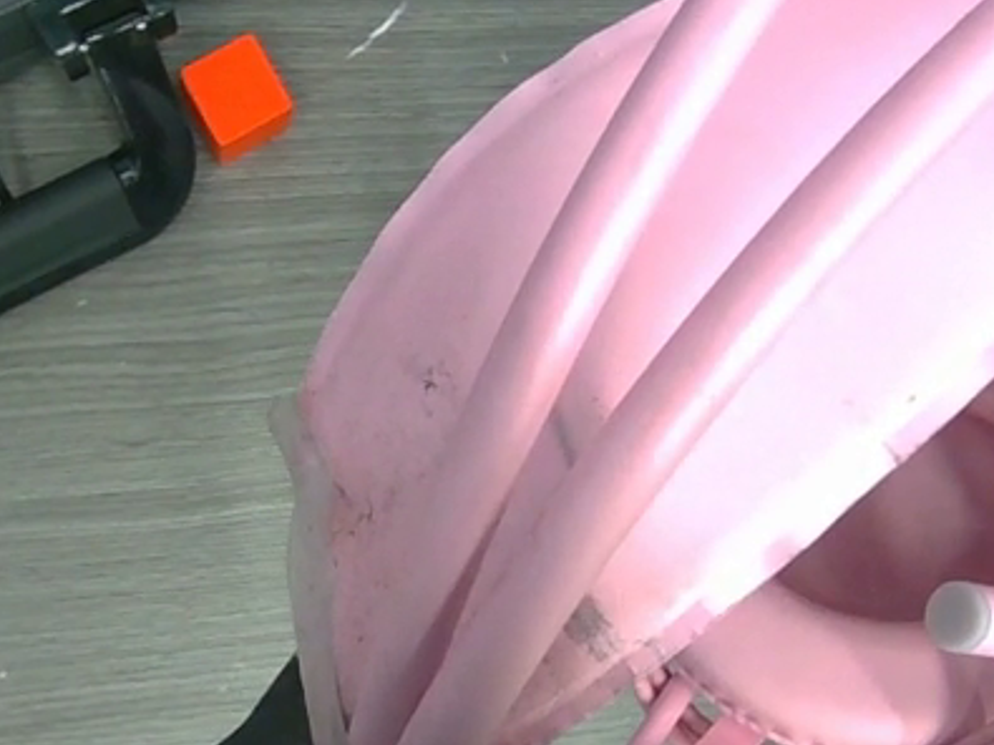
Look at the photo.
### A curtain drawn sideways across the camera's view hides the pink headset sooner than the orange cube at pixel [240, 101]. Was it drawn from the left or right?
right

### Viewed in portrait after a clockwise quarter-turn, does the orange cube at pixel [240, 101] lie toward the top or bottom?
top

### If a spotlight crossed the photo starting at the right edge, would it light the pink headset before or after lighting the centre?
before

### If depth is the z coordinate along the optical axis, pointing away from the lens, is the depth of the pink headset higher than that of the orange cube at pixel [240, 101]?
no

